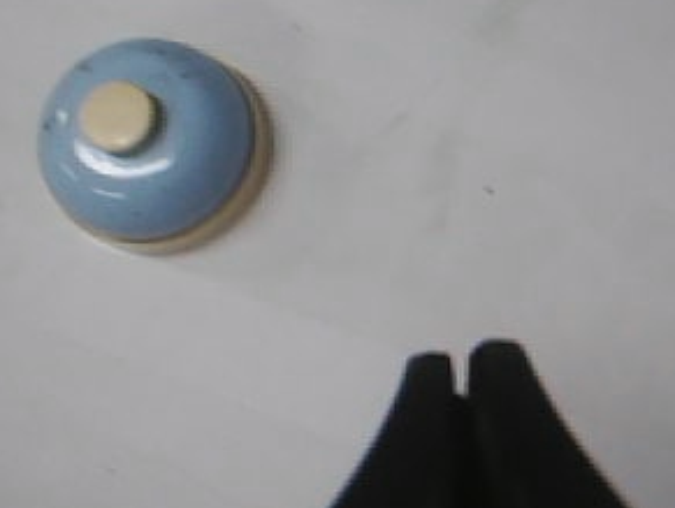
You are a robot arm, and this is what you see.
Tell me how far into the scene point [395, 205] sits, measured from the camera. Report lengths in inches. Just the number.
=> 13.4
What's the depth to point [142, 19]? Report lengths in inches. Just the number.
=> 14.1
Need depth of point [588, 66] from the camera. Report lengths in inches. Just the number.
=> 13.3
